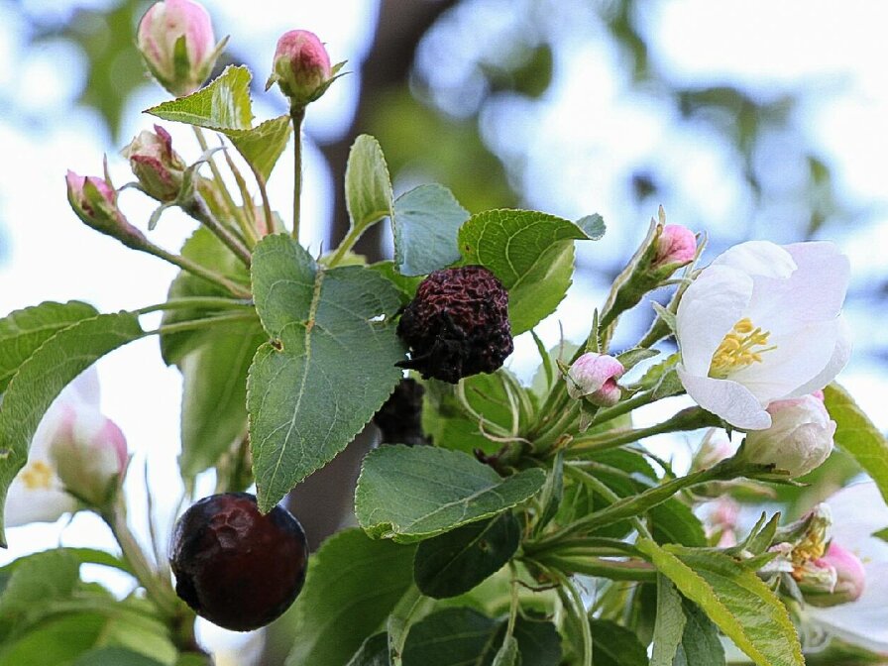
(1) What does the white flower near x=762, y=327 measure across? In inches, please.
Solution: 0.8 inches
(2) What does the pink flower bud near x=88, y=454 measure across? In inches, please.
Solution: 0.3 inches
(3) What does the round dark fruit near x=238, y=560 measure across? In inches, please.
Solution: 0.5 inches
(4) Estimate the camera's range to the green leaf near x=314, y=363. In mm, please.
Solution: 196 millimeters
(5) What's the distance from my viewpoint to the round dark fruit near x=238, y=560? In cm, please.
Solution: 21.3 centimeters
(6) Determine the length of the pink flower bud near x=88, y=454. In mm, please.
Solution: 12 millimeters
